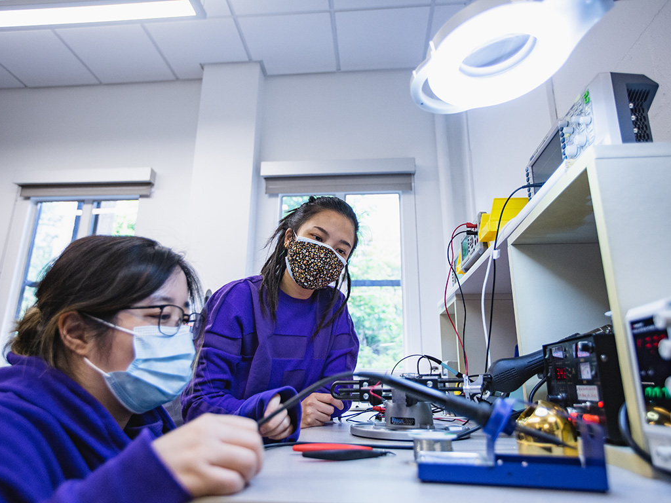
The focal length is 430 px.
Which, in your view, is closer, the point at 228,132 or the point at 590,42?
the point at 590,42

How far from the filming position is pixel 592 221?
2.58ft

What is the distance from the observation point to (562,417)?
558mm

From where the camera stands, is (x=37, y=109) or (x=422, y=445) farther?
(x=37, y=109)

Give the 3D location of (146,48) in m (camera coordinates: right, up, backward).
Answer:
(-1.24, 1.33, -2.80)

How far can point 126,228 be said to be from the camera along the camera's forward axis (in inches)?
114

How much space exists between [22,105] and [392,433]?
3.72 metres

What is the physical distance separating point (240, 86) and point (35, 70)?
58.9 inches

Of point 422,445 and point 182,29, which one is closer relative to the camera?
point 422,445

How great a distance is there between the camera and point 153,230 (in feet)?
9.22

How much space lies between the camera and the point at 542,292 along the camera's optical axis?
0.89 meters

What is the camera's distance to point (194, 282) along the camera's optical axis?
0.89m

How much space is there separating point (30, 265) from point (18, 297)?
0.23m

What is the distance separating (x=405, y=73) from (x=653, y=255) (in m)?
2.76

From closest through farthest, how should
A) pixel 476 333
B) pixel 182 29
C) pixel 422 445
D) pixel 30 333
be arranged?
pixel 422 445, pixel 30 333, pixel 476 333, pixel 182 29

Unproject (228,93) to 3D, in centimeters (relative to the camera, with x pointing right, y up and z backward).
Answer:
(-72, 106, -288)

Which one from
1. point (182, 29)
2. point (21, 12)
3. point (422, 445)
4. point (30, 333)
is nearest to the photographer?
point (422, 445)

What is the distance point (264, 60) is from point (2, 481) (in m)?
2.92

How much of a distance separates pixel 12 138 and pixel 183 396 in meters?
3.13

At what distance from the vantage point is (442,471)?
403 millimetres

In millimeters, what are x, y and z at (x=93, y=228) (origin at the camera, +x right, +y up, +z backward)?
(-1660, 160, -2912)

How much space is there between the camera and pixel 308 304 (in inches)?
51.1

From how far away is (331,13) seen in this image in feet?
8.25
